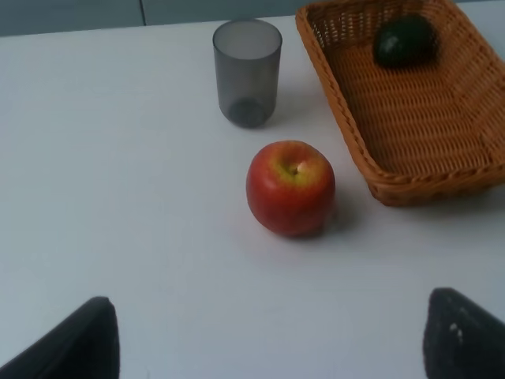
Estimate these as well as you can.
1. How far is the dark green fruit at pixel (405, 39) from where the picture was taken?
542 millimeters
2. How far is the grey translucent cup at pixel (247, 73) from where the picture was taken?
452 millimeters
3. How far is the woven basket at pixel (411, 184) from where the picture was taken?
391 millimeters
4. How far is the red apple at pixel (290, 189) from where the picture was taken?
383 millimeters
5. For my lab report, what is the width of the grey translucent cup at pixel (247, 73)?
62 millimeters
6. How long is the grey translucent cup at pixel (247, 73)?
109 millimeters
